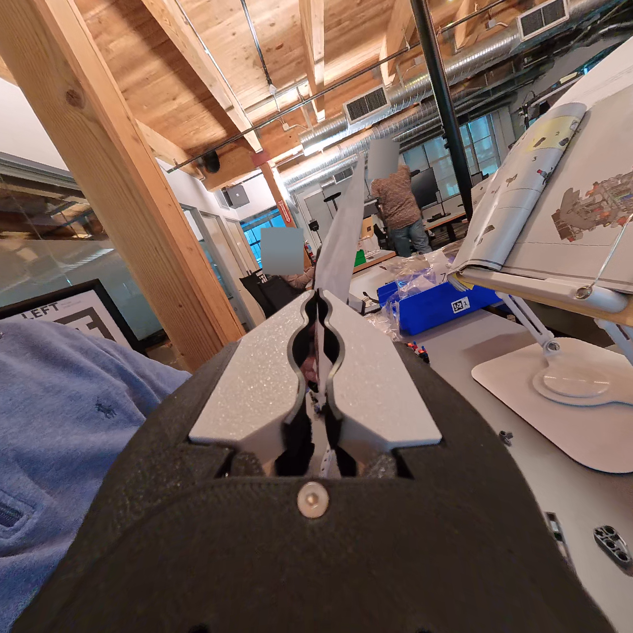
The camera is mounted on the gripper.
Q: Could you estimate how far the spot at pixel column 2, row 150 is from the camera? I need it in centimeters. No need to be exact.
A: 181 centimeters.
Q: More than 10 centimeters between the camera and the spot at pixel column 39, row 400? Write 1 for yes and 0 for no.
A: 1
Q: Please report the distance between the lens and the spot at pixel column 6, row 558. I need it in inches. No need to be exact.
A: 8 inches.
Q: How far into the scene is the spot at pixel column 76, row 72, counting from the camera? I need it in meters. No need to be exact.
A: 0.68 meters.
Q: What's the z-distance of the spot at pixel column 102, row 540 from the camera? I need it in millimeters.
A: 47 millimeters.
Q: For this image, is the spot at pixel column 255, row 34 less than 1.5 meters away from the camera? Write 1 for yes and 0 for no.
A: 0
